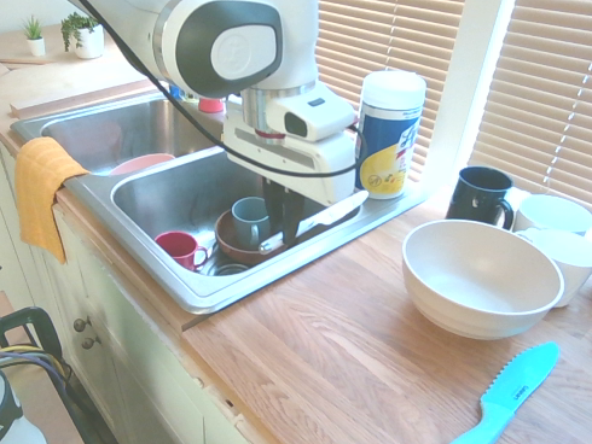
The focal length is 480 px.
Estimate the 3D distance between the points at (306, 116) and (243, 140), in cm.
14.2
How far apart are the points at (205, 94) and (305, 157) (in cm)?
14.4
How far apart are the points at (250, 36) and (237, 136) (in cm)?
20.4
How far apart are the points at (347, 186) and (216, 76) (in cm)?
19.6
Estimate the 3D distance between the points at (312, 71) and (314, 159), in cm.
9.3
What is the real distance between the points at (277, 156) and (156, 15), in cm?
20.8
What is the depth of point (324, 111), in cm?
50.0
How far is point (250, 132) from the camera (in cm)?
60.6
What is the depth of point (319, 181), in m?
0.535
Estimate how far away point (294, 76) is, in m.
0.502
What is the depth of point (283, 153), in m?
0.567
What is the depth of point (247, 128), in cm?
60.9
